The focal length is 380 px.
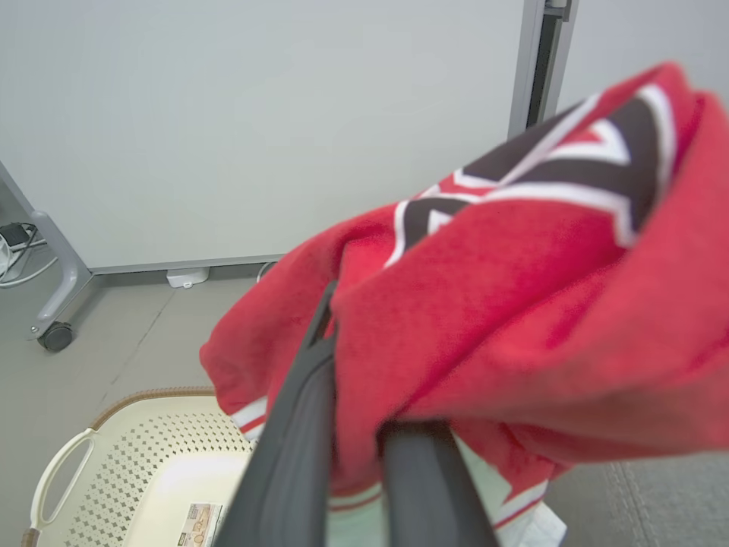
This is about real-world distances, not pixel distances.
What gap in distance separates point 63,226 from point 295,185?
0.537 meters

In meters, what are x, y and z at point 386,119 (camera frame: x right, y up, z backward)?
(0.037, 0.261, -0.626)

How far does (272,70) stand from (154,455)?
61.5 cm

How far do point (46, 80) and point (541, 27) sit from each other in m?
0.797

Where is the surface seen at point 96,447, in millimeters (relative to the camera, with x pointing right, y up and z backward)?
(-343, -222, -459)

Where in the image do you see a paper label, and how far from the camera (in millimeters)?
(199,523), 492 millimeters

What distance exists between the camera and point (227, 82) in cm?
59.2

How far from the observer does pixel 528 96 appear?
23.53 inches

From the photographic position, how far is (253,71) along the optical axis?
22.86 inches

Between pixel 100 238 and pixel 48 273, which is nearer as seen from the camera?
pixel 100 238

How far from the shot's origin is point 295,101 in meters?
0.609

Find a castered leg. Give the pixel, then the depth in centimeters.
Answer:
(56,333), 76.6 centimeters

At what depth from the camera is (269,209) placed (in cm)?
74.8

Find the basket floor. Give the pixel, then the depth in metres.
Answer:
(171, 500), 0.519 metres

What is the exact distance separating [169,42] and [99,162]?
0.287m

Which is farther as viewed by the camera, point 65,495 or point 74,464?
point 74,464

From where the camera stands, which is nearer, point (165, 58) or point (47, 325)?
point (165, 58)

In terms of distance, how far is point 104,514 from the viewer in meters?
0.459

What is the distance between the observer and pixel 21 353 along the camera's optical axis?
0.786 metres

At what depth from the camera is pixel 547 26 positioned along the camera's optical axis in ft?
1.762
